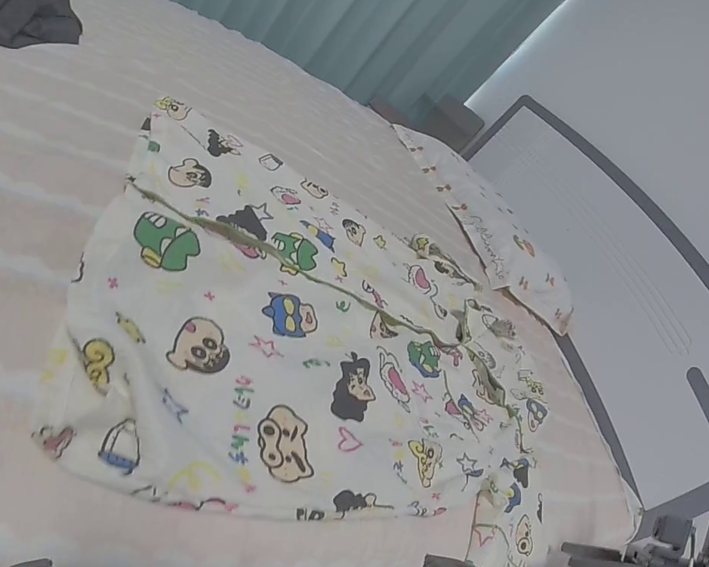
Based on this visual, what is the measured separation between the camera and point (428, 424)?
352 mm

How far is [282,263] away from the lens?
1.142ft

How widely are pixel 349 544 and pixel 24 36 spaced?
669mm

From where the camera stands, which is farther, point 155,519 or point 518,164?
point 518,164

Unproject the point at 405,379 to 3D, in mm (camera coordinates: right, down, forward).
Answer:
(51, 89, 376)

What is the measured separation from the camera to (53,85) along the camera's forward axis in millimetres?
332

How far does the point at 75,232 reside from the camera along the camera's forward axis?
8.75 inches

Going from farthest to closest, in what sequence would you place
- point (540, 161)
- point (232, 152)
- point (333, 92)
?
point (540, 161)
point (333, 92)
point (232, 152)

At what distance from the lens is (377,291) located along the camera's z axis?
17.66 inches

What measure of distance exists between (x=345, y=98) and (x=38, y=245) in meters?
1.309

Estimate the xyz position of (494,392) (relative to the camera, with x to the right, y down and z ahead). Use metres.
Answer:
(0.179, 0.128, 0.484)

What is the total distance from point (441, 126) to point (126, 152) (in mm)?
1686

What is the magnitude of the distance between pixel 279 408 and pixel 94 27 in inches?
27.58

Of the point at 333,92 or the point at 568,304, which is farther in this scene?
the point at 333,92

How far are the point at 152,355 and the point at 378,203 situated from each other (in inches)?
21.99

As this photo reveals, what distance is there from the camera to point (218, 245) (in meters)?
0.279

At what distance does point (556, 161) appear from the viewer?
1.387m

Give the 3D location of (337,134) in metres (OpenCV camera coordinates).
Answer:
(-0.026, -0.329, 0.877)

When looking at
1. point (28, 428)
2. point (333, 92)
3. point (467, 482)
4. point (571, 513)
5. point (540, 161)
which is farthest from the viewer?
point (540, 161)

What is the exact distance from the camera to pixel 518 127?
1564 mm

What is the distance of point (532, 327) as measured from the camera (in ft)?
3.145

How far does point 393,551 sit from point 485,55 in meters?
2.064

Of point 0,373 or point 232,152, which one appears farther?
point 232,152
